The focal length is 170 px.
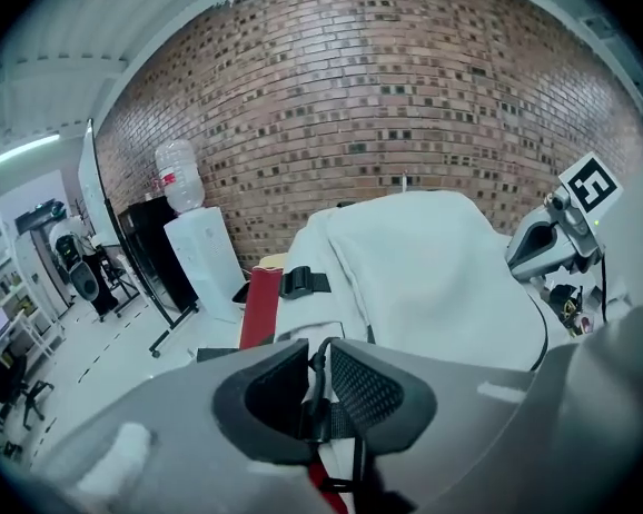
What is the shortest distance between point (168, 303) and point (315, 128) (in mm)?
1866

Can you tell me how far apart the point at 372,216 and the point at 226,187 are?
3.788ft

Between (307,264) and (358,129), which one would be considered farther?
(358,129)

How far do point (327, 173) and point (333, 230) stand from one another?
79.5 cm

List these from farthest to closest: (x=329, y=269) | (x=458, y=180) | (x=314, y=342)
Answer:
(x=458, y=180) → (x=329, y=269) → (x=314, y=342)

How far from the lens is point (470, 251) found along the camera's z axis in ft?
0.529

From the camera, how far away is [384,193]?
0.877 meters

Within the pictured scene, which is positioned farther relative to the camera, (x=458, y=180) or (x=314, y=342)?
(x=458, y=180)

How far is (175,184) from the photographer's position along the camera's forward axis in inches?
28.81

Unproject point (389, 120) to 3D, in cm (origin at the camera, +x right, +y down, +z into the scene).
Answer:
(34.9, -69.0, 68.4)

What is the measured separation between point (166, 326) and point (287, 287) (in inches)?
62.03

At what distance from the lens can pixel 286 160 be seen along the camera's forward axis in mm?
877

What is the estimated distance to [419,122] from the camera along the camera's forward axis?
65.3 cm

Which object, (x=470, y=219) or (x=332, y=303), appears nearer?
(x=332, y=303)

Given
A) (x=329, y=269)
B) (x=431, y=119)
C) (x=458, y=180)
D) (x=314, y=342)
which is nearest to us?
(x=314, y=342)

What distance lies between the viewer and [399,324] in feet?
0.421

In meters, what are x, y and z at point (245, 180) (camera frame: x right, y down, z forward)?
(-0.487, -0.494, 0.972)

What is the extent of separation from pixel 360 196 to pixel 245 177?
73.1 centimetres

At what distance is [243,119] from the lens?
0.779 meters

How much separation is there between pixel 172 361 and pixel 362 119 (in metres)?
1.928

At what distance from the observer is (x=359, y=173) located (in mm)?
850

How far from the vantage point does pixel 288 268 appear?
0.195 metres

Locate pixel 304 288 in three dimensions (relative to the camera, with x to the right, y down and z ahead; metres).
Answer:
(-0.016, 0.030, 0.154)
